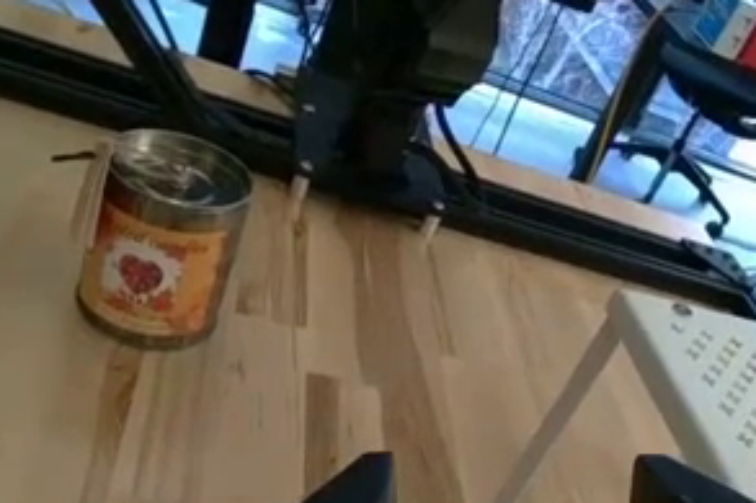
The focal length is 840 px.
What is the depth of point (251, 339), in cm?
48.4
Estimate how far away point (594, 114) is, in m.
3.579
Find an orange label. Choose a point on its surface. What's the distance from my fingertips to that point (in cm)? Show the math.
Where the fingertips would meet: pixel (530, 482), depth ≈ 10.9 cm
Orange label: pixel (150, 264), depth ≈ 41.3 cm
Forward = object depth - fingertip depth = 41.3 - 10.9 = 30.4 cm
Right of the fingertips ≈ -15.9 cm
Down from the fingertips ≈ -5.6 cm
Straight-line distance = √(forward² + right² + down²) = √(30.4² + (-15.9)² + (-5.6)²) = 34.8 cm
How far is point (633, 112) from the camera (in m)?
2.733
